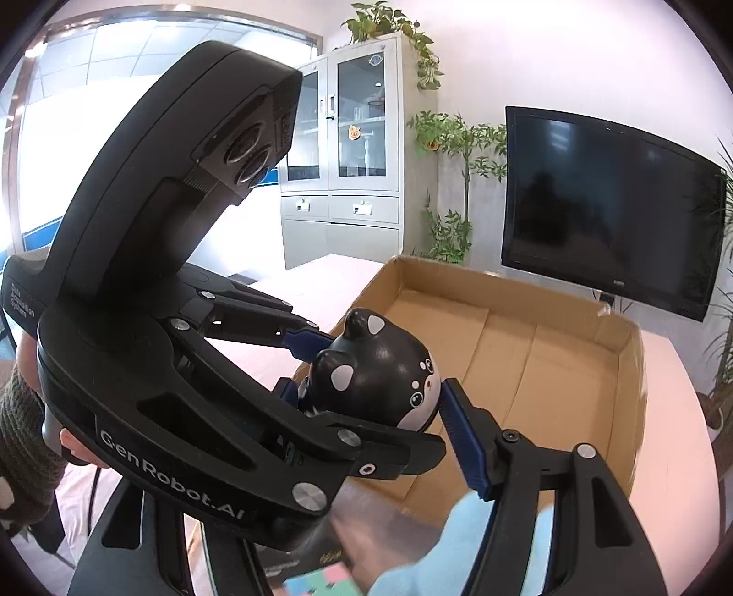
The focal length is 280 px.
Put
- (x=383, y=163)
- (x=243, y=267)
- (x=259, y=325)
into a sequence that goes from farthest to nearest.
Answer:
(x=243, y=267) > (x=383, y=163) > (x=259, y=325)

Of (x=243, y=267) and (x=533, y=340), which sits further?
(x=243, y=267)

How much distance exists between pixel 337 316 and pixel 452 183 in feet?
3.02

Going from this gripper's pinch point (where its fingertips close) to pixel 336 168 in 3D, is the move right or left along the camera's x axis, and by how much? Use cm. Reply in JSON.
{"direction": "left", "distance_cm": 13.2}

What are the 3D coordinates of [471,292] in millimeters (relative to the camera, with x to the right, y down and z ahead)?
(165, -20, 421)

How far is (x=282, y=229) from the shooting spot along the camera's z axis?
1526 millimetres

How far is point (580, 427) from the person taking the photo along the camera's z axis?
0.25 metres

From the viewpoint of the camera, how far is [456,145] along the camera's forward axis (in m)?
1.04

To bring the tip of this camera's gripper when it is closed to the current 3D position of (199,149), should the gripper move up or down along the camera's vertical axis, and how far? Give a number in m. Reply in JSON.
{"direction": "up", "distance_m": 0.081}

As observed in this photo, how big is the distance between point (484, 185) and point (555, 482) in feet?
4.21

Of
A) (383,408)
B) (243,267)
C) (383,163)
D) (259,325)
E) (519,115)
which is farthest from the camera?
(243,267)

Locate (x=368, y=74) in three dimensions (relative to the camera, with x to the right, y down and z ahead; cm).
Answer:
(1.1, -97.7, 91.4)

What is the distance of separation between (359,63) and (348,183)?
57.5 centimetres

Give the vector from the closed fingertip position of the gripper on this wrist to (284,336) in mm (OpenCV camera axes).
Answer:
(-44, -20, 17)

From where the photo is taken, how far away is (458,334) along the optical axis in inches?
15.85

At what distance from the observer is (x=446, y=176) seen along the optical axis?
1191 millimetres

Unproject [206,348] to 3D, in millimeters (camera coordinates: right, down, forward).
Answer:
(-43, 12, 68)

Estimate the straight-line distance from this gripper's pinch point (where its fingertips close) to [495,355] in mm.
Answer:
295

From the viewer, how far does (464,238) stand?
1.25 meters

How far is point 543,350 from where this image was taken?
0.34 m

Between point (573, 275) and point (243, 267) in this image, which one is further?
point (243, 267)

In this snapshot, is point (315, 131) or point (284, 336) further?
point (315, 131)

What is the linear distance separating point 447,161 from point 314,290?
0.88 metres

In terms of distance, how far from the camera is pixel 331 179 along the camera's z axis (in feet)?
3.98

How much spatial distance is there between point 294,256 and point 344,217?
0.44m

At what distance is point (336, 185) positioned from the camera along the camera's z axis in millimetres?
1211

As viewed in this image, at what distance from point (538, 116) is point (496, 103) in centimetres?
27.7
